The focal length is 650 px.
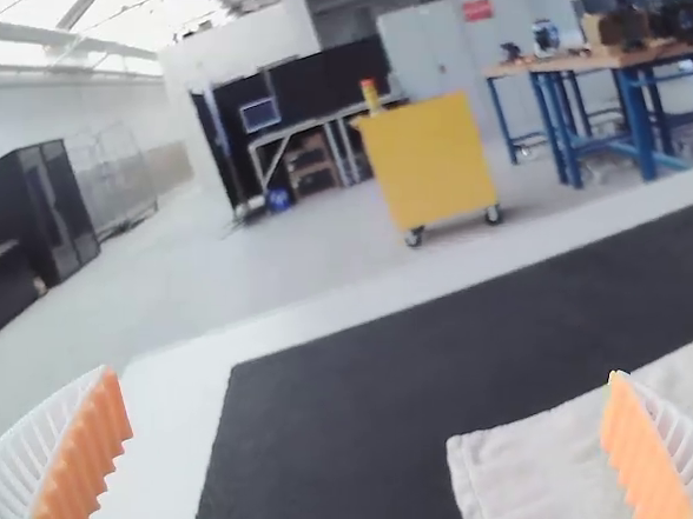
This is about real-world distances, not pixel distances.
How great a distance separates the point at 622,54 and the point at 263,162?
492.7 cm

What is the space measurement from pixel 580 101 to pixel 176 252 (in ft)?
13.974

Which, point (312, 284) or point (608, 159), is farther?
point (608, 159)

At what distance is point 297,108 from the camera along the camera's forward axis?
7115mm

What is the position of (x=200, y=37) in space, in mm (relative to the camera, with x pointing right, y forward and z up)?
(-1861, 7617, 2833)

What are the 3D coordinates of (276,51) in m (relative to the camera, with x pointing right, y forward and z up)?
(-0.869, 7.553, 2.554)

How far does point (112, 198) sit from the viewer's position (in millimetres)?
8324

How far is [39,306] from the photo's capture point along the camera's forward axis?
645.8 cm

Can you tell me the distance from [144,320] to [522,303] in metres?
4.012

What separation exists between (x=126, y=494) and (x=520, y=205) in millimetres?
3992

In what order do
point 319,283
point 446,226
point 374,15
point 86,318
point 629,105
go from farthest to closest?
point 374,15 → point 86,318 → point 446,226 → point 319,283 → point 629,105

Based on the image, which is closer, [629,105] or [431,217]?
[629,105]

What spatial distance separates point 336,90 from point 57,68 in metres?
4.152

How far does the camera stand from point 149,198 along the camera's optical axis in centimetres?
899.4

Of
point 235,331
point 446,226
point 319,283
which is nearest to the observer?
point 235,331

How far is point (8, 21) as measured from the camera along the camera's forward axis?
6.554 meters

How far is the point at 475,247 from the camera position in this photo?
3.609ft

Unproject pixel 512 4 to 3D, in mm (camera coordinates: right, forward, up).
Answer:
(1858, 6672, 2932)

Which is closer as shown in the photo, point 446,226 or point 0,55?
point 446,226

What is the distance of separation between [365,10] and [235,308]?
474.8cm

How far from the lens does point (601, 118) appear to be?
18.603 ft

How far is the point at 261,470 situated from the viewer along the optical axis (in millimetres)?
618

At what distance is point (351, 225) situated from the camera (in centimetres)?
519.8
